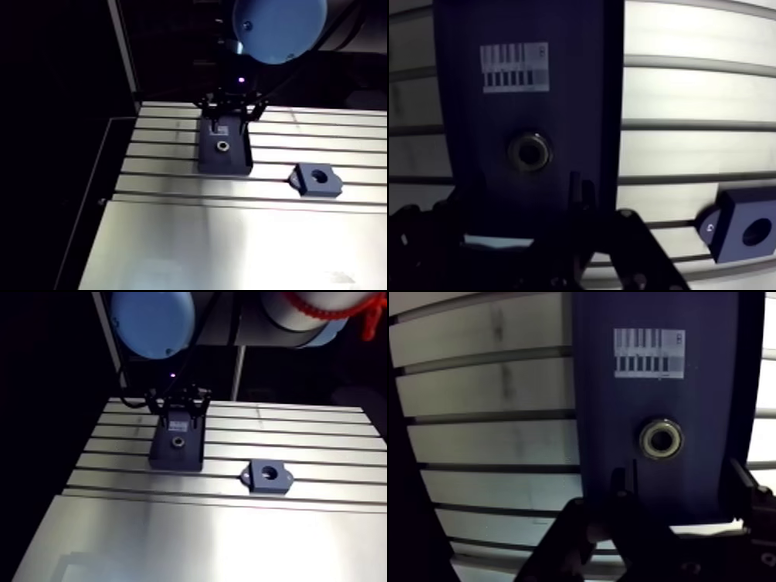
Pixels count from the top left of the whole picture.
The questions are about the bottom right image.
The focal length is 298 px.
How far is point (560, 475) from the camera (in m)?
0.253
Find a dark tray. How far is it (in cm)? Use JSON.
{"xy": [603, 384], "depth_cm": 21.3}
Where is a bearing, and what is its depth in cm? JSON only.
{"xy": [660, 438], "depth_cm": 22.6}
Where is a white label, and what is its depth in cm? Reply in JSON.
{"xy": [650, 353], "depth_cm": 20.4}
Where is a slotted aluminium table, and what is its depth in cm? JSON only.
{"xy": [480, 384], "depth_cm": 21.9}
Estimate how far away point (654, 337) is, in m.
0.199
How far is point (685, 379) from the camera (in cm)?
21.1
